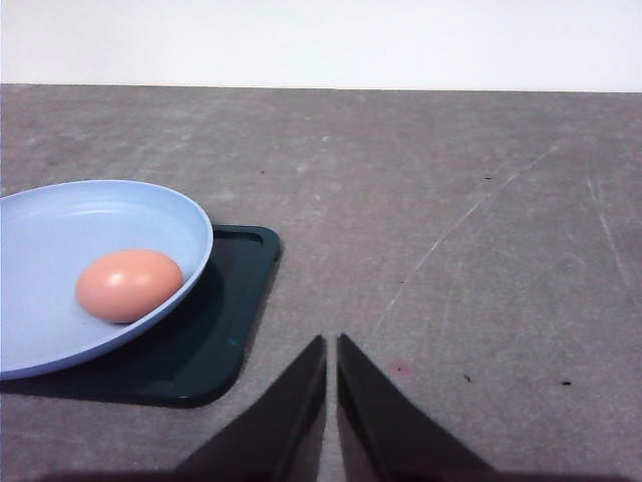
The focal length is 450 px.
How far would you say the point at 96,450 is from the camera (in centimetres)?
22.1

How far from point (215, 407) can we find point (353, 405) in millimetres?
177

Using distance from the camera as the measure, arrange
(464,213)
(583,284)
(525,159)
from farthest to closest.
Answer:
(525,159) > (464,213) > (583,284)

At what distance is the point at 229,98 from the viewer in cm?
66.2

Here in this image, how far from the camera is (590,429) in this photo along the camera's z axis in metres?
0.23

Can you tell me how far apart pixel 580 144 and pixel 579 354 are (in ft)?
1.10

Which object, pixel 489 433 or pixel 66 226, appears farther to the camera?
pixel 66 226

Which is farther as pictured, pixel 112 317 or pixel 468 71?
pixel 468 71

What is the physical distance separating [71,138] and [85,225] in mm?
245

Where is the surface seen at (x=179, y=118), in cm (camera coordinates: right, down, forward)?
(-19.7, -15.8, 59.5)

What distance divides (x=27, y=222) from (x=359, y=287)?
0.858ft

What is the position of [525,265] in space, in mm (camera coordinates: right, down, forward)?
(144, 19, 335)

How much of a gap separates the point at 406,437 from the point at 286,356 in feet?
0.66

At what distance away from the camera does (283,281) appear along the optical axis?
1.059 ft

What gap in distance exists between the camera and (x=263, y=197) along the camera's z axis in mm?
424

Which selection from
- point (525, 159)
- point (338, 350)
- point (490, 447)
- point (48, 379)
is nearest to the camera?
point (338, 350)

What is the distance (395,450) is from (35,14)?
33.15 inches

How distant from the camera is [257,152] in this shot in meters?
0.51

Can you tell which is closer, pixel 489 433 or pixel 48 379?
pixel 489 433

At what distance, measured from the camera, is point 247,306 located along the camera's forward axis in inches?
11.45

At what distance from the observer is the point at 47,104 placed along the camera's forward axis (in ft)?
2.13

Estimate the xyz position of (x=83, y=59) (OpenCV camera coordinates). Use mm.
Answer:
(-383, -281, 710)

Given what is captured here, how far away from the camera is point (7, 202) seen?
35.0cm
